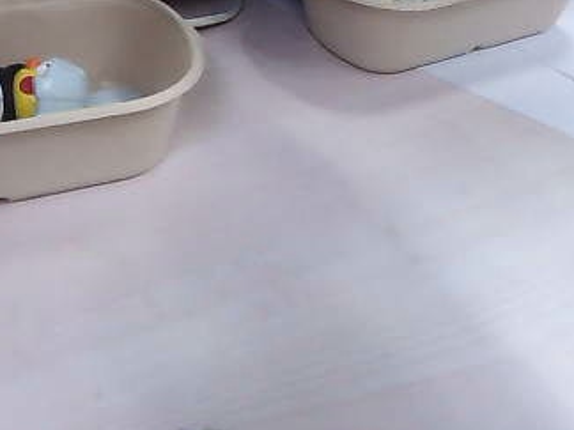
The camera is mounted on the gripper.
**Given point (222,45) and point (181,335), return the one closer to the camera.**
Point (181,335)

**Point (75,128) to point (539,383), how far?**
About 18.9 cm

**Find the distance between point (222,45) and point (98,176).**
About 14.4 cm

